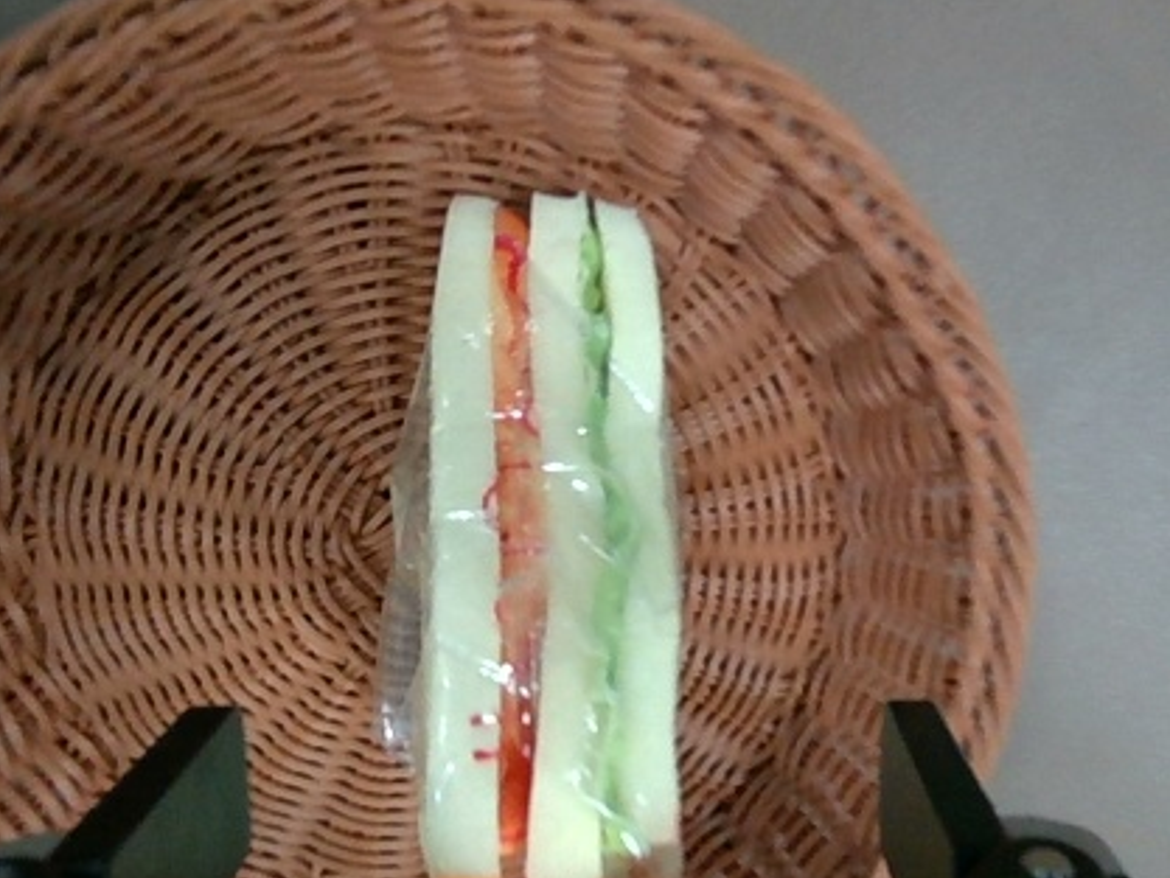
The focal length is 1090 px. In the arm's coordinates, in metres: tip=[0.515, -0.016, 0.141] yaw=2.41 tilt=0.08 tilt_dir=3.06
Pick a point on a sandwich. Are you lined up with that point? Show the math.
Sandwich: at (542, 520)
Spot straight below the gripper: (634, 620)
Offset right in the image ≈ -0.017 m
Offset up in the image ≈ 0.017 m
Image right, in the arm's axes = (cos(yaw), sin(yaw)) = (cos(2.41), sin(2.41)) = (-0.744, 0.668)
Image up, in the arm's axes = (-sin(yaw), cos(yaw)) = (-0.668, -0.744)
Move = offset right × image right + offset up × image up = -0.017 × (-0.744, 0.668) + 0.017 × (-0.668, -0.744) = (0.001, -0.024) m
New position = tip + move = (0.515, -0.016) + (0.001, -0.024) = (0.516, -0.040) m
Distance to move = √(0.001² + (-0.024)²) = 0.024 m
Lined up (within 0.02 m)? 0.024 ≥ 0.02, so no
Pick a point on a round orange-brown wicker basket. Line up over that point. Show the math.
Round orange-brown wicker basket: at (122, 329)
Spot straight below the gripper: (634, 620)
Offset right in the image ≈ -0.128 m
Offset up in the image ≈ 0.051 m
Image right, in the arm's axes = (cos(yaw), sin(yaw)) = (cos(2.41), sin(2.41)) = (-0.744, 0.668)
Image up, in the arm's axes = (-sin(yaw), cos(yaw)) = (-0.668, -0.744)
Move = offset right × image right + offset up × image up = -0.128 × (-0.744, 0.668) + 0.051 × (-0.668, -0.744) = (0.061, -0.123) m
New position = tip + move = (0.515, -0.016) + (0.061, -0.123) = (0.576, -0.139) m
Distance to move = √(0.061² + (-0.123)²) = 0.137 m
Already lined up (within 0.02 m)? 0.137 ≥ 0.02, so no
